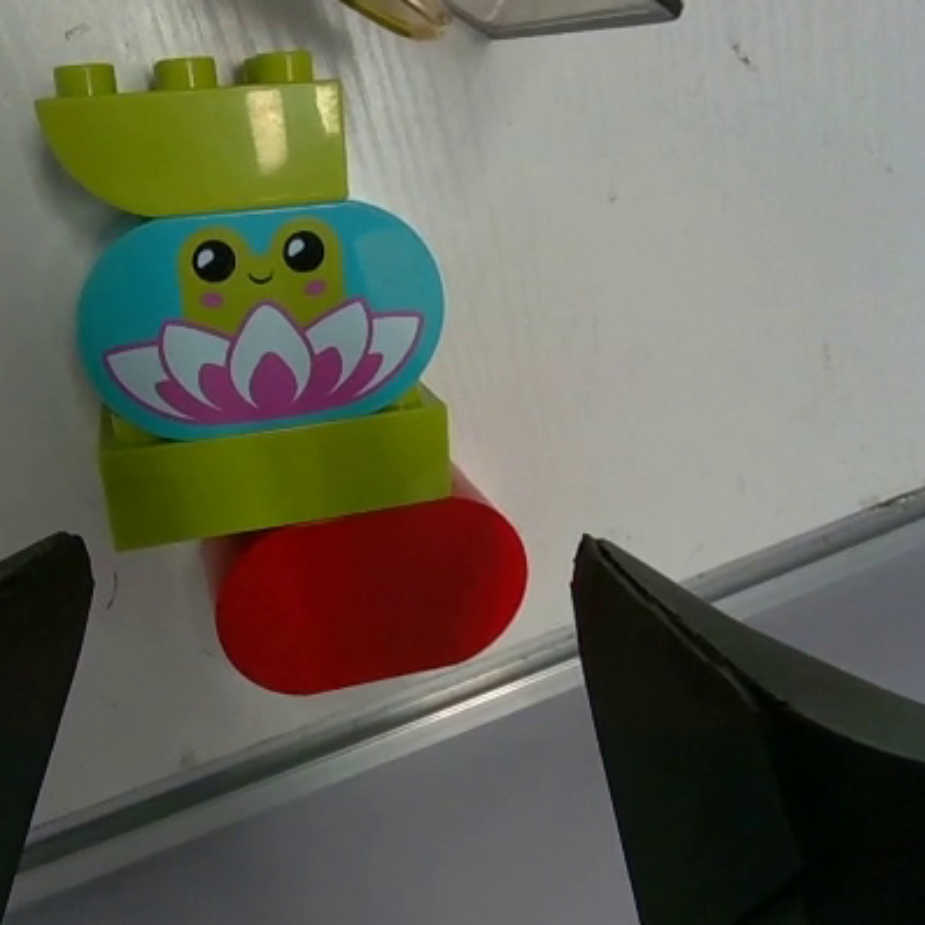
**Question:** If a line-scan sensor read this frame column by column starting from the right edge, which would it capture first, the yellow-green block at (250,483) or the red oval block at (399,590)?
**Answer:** the red oval block

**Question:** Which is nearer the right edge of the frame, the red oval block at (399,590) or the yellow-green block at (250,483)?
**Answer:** the red oval block

